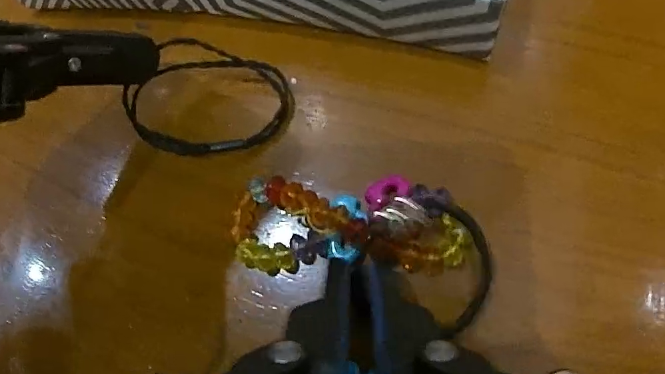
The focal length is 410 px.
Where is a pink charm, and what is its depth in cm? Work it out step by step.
Location: (394, 187)
Edges: (366, 201), (406, 180)
Span in the image = sqrt((406 - 366)**2 + (201 - 180)**2) = 45 px
Actual span ~ 1.5 cm
Depth = focal length * actual span / span in the image = 410 * 1.5 / 45 = 13.7 cm
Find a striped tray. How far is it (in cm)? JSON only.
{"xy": [438, 18], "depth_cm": 14.0}
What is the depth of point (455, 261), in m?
0.126
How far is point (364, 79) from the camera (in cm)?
16.0
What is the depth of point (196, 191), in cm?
15.0
